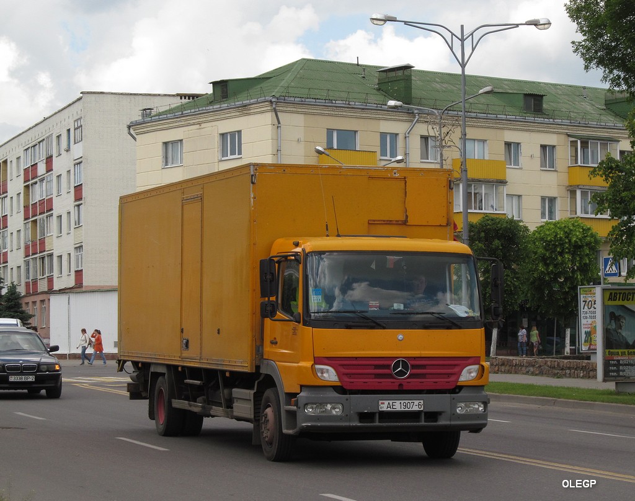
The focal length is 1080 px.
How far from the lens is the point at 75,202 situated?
73375 millimetres

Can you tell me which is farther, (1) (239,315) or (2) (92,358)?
(2) (92,358)

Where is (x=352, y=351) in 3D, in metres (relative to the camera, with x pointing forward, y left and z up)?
(11.33, -0.37, -1.06)

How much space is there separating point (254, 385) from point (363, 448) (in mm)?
2043

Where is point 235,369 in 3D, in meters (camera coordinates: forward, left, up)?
(12.74, 0.96, -1.40)

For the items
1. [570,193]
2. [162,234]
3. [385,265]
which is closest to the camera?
[385,265]

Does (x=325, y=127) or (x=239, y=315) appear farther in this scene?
(x=325, y=127)

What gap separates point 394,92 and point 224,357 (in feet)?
158

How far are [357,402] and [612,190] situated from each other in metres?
13.2

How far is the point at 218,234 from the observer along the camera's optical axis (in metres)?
13.4

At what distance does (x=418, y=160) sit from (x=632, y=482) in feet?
161

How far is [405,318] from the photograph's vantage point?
1155 centimetres

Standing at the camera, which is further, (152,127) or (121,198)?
(152,127)

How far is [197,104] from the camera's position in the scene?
195ft

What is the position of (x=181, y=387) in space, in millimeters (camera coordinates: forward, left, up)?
(15125, 1901, -1919)

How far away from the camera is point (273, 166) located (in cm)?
1277

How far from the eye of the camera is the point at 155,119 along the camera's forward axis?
196ft

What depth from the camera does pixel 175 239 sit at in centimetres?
1490

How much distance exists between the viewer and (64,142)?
76000 mm

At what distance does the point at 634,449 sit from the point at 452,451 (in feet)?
9.86

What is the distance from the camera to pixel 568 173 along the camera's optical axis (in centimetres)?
6294

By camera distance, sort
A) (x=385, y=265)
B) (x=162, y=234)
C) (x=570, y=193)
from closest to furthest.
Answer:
(x=385, y=265) → (x=162, y=234) → (x=570, y=193)

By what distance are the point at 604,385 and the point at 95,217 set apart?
4944cm
